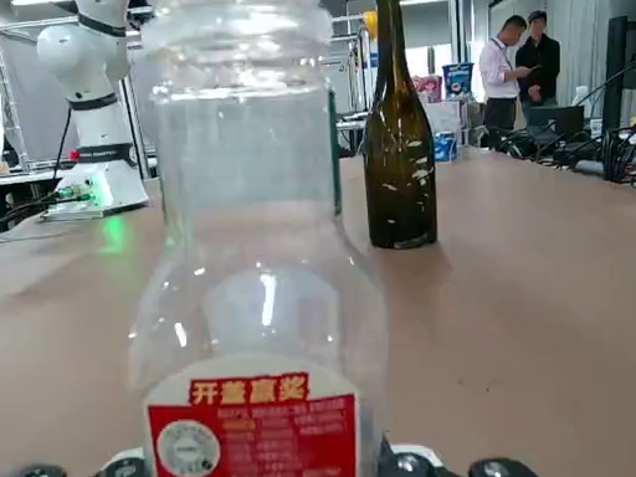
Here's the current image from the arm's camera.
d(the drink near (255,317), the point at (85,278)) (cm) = 58
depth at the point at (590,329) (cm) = 34
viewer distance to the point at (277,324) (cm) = 9
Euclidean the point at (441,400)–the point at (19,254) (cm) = 76
